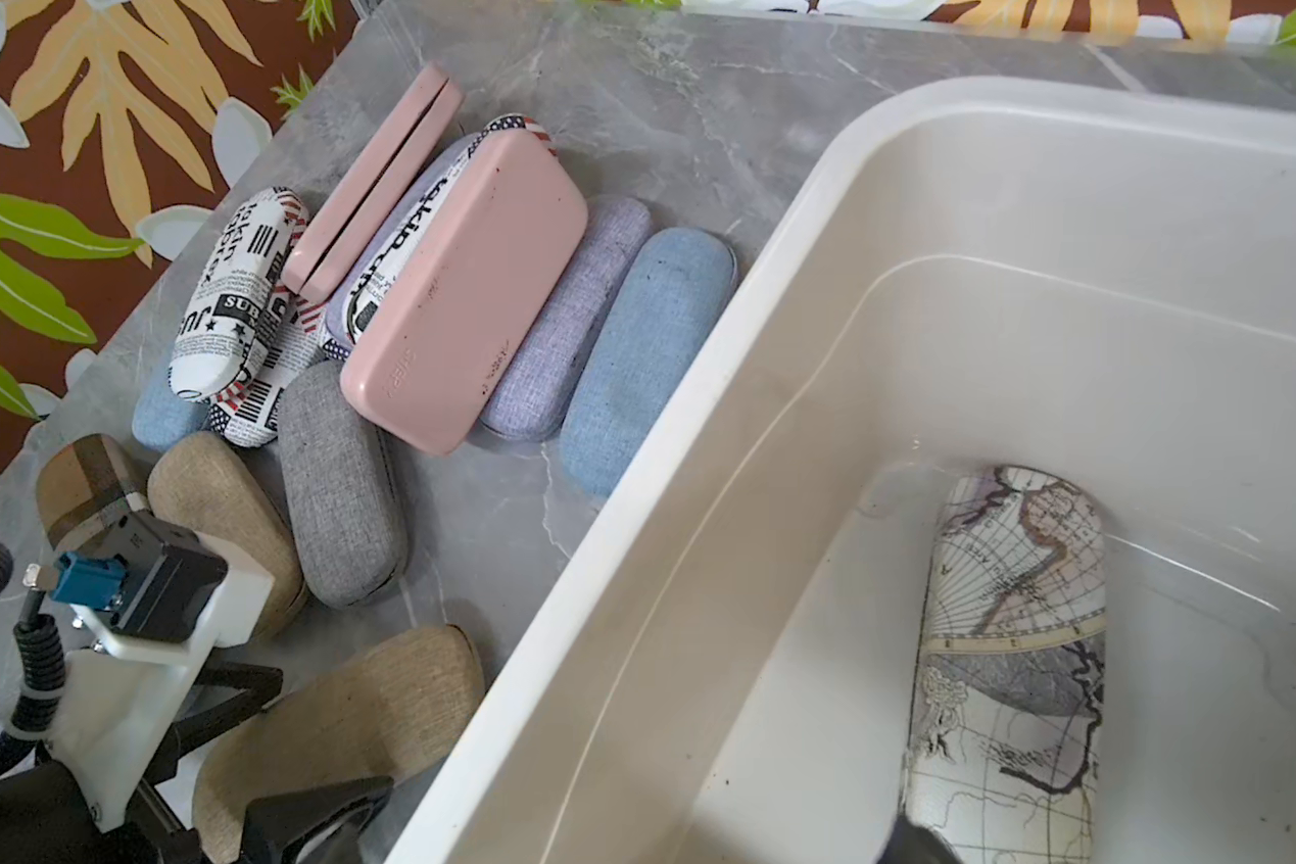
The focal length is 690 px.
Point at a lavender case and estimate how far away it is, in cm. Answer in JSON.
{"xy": [572, 322], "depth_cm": 39.5}
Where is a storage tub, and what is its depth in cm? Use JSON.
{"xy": [1215, 128], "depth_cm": 17.2}
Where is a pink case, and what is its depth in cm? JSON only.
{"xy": [465, 301], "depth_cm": 36.2}
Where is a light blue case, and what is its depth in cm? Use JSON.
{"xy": [643, 352], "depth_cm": 37.6}
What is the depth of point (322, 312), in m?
0.480
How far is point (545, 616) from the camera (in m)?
0.169
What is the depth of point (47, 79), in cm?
54.0
